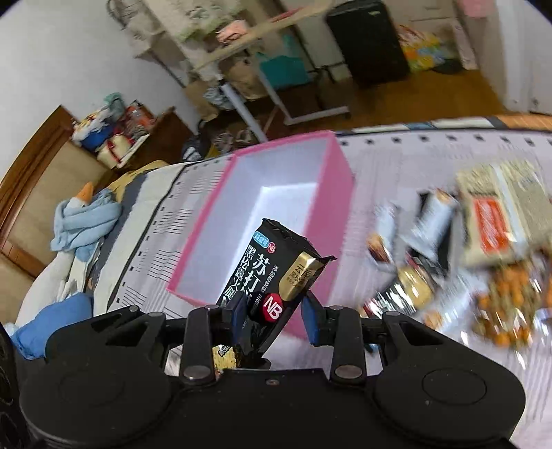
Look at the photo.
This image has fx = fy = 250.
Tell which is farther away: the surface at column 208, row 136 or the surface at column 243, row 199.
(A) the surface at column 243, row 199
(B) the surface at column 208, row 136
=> (B)
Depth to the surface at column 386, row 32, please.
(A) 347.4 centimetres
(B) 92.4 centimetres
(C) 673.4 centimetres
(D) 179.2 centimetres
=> (B)
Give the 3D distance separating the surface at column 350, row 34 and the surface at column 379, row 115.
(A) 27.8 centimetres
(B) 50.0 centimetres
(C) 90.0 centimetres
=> (B)
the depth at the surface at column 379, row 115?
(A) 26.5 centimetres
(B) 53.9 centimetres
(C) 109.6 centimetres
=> (C)
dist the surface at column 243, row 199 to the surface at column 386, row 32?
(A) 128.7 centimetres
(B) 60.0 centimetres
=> (A)
